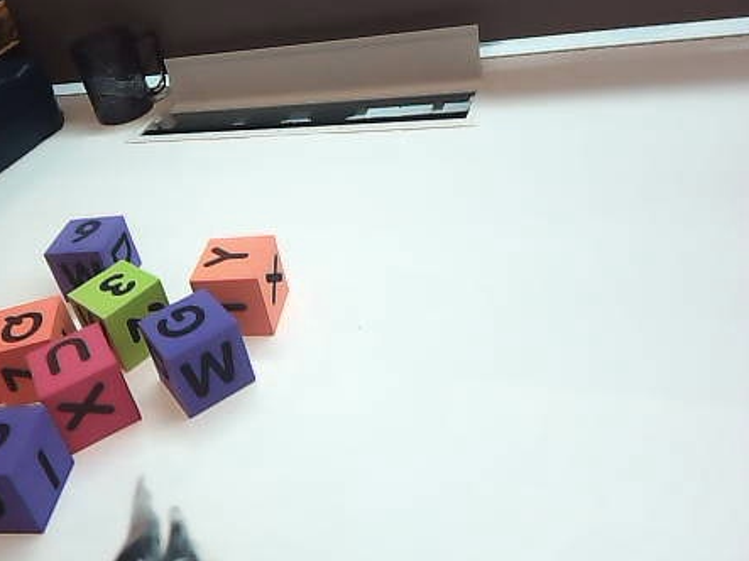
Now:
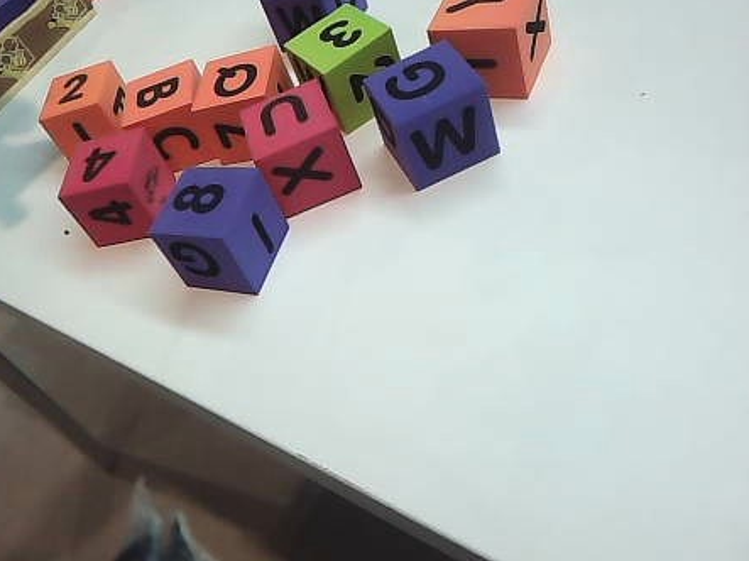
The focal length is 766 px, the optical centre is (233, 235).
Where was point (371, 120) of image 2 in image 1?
[147, 358]
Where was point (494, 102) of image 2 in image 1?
[247, 338]
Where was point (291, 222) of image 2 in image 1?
[76, 456]
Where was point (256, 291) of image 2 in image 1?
[41, 529]
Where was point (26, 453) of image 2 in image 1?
out of view
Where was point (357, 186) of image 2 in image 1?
[137, 418]
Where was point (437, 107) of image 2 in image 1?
[200, 342]
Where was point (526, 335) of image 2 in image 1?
[287, 538]
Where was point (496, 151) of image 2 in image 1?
[252, 380]
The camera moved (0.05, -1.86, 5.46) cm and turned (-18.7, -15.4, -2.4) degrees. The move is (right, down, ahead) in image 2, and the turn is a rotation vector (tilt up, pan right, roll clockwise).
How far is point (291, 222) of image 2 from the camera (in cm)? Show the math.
In image 1: (76, 456)
Lens distortion: small
With the camera's turn undone = (76, 456) rotated by (18.7, 15.4, 2.4) degrees = (284, 195)
Parallax in y = 195 - 222 = -27 px
Pixels from centre = 195 - 235 = -40 px
Depth = (focal length × move down - pixels from centre × move ahead) / parallax = (766 × (-1.86) - (-40) × 5.46) / (-27) = (-1424.76 - (-218.4)) / (-27) = -1206.36 / (-27) = 44.7 cm
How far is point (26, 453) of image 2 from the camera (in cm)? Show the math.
In image 1: out of view, so can't triangulate
Estimated depth ≈ 143.3 cm
